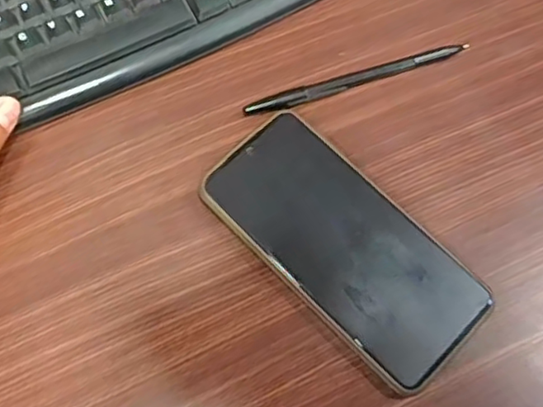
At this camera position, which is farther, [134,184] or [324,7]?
[324,7]

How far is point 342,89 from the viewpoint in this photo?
397 mm

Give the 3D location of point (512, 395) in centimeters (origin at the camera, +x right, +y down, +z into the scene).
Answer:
(13.0, 10.4, 35.1)

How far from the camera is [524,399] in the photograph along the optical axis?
351 millimetres

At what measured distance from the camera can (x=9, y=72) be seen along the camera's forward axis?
1.214 feet

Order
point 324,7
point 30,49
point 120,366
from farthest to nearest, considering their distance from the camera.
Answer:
point 324,7 > point 30,49 > point 120,366

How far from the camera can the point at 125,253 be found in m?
0.358

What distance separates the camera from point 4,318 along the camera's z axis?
1.122 feet

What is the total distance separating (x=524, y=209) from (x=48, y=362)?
11.41 inches

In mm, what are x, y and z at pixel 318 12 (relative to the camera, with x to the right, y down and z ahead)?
(31, -125, 416)

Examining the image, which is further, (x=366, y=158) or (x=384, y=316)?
(x=366, y=158)

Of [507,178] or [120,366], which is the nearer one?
[120,366]

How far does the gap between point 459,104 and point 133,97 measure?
20.6cm

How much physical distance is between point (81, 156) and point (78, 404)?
0.467 feet

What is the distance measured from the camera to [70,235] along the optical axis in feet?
1.173

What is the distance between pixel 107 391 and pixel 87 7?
233 millimetres

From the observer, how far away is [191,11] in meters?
0.395

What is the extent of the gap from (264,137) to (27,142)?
143mm

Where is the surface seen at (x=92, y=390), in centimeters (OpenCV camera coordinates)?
(-9.6, 10.1, 33.5)

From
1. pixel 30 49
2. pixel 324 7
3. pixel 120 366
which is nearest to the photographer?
pixel 120 366

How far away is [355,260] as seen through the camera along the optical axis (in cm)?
35.6

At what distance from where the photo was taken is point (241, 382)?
0.341m

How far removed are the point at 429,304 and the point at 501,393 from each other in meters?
0.061
